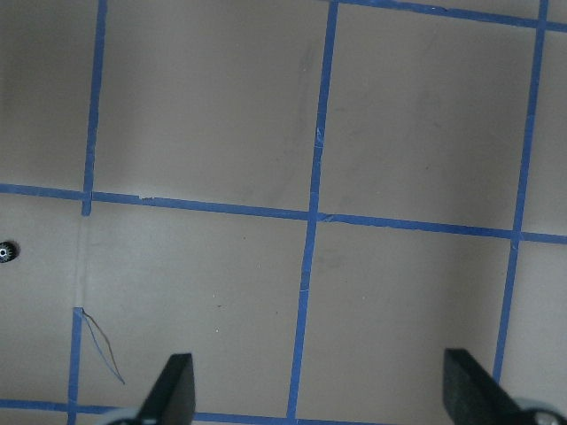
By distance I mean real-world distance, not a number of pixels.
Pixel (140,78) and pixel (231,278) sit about 23.7 centimeters from each other.
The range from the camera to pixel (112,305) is 45.0 centimeters.
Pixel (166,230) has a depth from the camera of 44.8 centimeters.
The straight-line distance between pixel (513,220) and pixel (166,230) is 39.3 centimeters.
